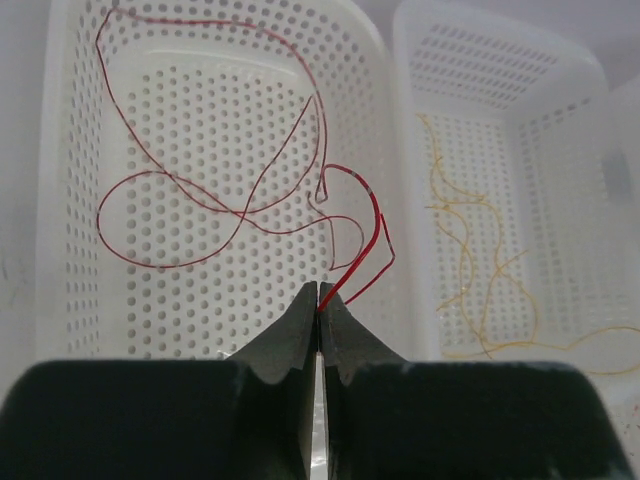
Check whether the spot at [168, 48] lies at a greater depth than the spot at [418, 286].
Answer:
Yes.
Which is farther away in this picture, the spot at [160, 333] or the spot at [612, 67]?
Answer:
The spot at [612, 67], it's more distant.
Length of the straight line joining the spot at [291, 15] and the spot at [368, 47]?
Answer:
My estimate is 2.8 inches.
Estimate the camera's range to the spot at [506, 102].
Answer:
The spot at [506, 102] sits about 18.0 inches away.
